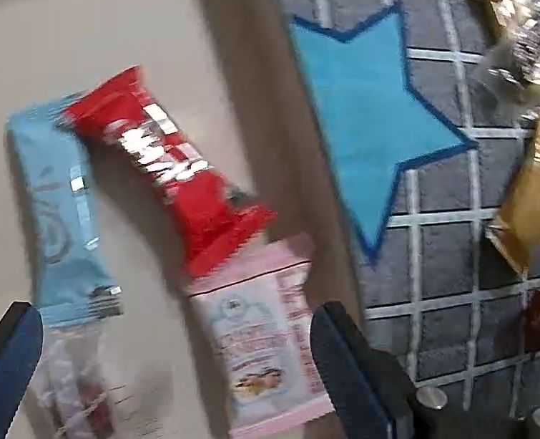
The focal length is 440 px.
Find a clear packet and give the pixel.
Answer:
(79, 394)

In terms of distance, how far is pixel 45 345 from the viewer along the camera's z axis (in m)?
0.168

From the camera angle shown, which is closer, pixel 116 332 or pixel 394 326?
pixel 116 332

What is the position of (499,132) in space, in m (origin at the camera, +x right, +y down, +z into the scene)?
(0.136, -0.047, 0.228)

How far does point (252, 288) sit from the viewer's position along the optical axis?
181 millimetres

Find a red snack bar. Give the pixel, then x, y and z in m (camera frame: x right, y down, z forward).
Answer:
(168, 165), at (-0.040, -0.022, 0.172)

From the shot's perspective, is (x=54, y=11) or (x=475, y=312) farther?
(x=475, y=312)

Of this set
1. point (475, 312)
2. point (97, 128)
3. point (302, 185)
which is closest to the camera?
point (97, 128)

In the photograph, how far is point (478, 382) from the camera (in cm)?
22.3

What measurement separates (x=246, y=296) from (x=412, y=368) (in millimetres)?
104

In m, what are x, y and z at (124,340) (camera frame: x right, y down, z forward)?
(-0.063, 0.055, 0.185)

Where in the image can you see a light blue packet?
(61,223)

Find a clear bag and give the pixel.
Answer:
(526, 50)

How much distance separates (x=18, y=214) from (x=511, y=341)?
0.276m

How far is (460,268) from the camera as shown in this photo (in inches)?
8.73

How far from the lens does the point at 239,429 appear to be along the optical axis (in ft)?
0.596

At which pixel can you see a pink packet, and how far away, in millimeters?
(261, 351), 177 millimeters

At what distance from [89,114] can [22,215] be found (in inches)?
2.29

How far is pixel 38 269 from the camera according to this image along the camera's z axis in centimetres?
18.0

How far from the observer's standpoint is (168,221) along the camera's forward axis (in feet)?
0.624

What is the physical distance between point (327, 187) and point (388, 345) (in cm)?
9.2

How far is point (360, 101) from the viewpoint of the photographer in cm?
21.3
